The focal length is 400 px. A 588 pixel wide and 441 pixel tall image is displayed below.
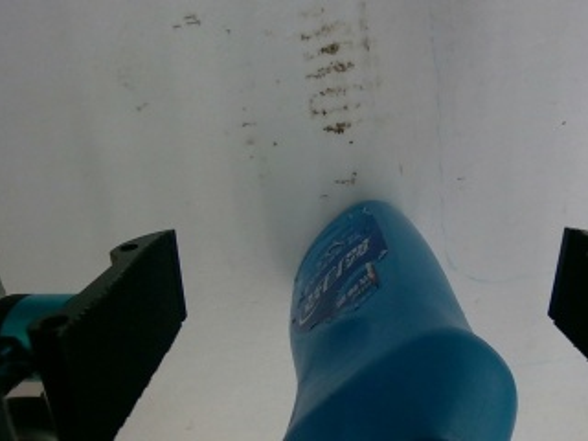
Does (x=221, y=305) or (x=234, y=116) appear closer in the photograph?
(x=234, y=116)

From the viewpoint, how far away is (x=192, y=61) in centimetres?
23.9

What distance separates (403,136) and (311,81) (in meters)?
0.065

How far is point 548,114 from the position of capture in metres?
0.236

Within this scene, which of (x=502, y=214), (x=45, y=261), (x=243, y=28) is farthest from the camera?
(x=45, y=261)

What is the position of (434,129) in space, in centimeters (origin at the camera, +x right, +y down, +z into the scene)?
(8.7, -5.7, 24.2)

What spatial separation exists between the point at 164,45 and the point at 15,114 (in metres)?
0.102

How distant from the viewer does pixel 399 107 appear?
23.9 cm

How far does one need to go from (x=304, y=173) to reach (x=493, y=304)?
162 mm

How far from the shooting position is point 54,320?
0.065m

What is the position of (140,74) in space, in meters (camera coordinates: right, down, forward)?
(-0.090, -0.087, 0.242)

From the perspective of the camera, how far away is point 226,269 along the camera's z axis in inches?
10.79

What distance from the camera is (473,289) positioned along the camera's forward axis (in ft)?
0.885

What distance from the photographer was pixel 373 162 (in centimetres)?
24.9

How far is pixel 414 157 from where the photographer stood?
9.73 inches

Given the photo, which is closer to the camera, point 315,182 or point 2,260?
point 315,182

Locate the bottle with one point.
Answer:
(384, 339)

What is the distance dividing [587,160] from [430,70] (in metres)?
0.118
